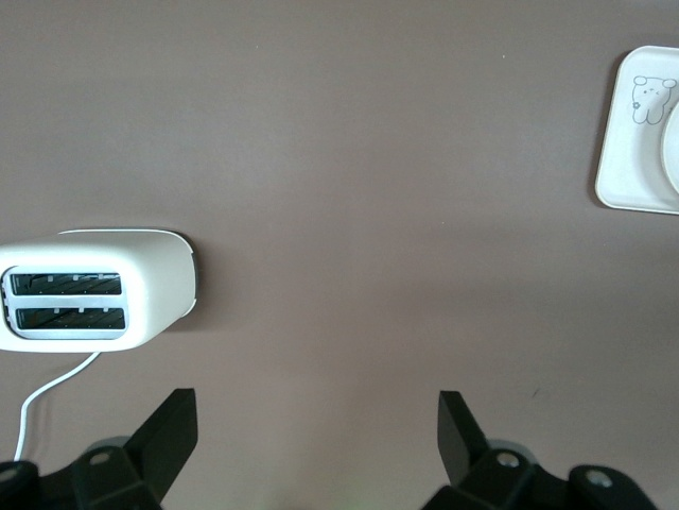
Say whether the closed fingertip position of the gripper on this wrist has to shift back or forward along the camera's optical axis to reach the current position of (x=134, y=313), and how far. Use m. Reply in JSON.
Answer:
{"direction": "forward", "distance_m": 0.308}

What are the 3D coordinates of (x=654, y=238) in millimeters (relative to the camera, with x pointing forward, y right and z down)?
(615, 470, -32)

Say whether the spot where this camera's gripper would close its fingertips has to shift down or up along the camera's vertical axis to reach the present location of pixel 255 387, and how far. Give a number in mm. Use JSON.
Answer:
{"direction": "down", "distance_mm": 143}

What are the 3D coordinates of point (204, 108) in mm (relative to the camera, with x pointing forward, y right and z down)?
(584, -198, -215)

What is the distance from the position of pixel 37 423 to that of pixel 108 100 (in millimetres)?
533

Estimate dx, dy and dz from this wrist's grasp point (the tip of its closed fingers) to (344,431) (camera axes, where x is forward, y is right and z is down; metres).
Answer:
(0.510, 0.013, 0.221)

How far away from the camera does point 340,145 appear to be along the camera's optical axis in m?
0.59

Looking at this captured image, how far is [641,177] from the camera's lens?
0.60 meters

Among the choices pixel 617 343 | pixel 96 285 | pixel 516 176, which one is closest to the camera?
pixel 96 285

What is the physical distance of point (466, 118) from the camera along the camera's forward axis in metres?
0.59

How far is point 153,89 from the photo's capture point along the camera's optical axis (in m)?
0.58

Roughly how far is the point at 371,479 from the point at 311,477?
102 millimetres

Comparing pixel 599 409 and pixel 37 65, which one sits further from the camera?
pixel 599 409

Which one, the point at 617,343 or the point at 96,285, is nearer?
the point at 96,285

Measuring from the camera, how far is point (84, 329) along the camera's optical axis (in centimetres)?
48.8

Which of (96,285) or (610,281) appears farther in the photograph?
(610,281)

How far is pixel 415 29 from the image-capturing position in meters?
0.56

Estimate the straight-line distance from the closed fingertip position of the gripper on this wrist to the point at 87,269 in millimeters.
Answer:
420

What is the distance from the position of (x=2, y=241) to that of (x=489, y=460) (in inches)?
29.97

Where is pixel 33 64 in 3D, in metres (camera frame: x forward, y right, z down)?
(0.574, -0.435, -0.274)

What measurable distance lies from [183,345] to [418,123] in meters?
0.49

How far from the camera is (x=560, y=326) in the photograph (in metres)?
0.64

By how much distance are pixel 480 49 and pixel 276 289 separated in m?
0.45

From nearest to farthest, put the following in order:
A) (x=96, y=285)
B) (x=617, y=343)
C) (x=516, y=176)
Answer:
(x=96, y=285)
(x=516, y=176)
(x=617, y=343)

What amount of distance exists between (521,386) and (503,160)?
14.05 inches

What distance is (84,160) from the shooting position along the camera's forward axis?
1.962 feet

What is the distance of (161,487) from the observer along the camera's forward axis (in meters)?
0.12
